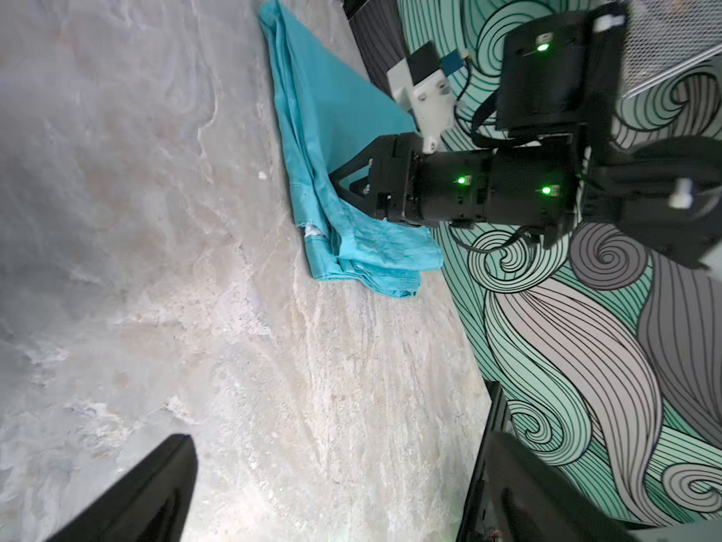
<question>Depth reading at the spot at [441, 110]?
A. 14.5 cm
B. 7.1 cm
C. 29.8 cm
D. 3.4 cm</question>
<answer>C</answer>
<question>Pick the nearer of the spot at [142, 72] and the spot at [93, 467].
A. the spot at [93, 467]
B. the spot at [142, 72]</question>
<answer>A</answer>
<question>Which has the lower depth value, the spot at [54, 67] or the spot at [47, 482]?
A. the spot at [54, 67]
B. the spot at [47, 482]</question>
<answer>B</answer>
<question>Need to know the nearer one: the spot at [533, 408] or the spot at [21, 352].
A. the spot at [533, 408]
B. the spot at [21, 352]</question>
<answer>B</answer>
